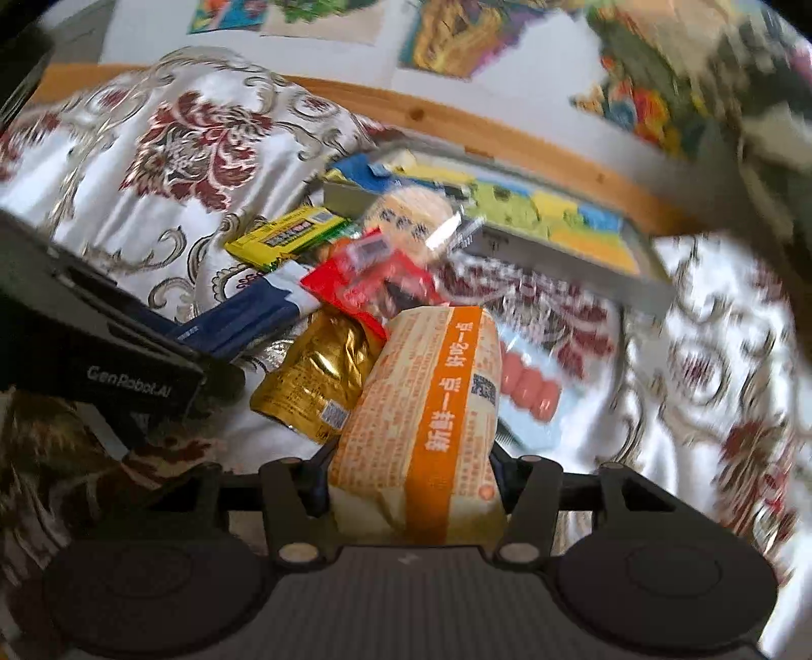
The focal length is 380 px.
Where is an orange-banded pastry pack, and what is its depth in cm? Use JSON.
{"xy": [410, 468], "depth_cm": 9.5}
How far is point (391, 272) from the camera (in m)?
0.247
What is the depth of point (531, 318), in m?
0.272
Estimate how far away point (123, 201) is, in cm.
22.5
